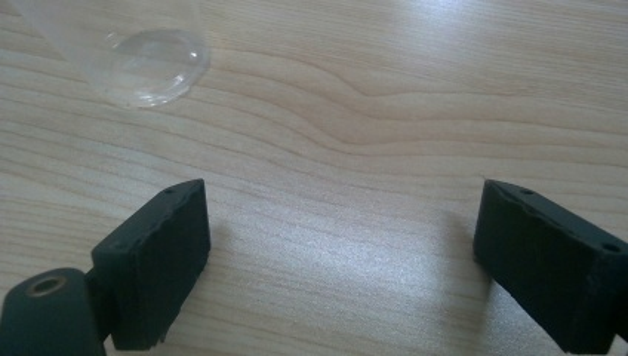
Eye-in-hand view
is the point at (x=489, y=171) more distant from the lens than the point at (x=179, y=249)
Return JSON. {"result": true}
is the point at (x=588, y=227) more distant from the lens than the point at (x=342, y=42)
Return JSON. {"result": false}
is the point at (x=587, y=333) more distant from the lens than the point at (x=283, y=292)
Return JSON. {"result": false}
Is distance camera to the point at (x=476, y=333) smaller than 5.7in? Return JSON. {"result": true}
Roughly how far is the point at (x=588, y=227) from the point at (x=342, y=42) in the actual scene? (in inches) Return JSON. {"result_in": 4.6}
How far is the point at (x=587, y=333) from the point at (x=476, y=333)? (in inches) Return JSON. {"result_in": 1.4}
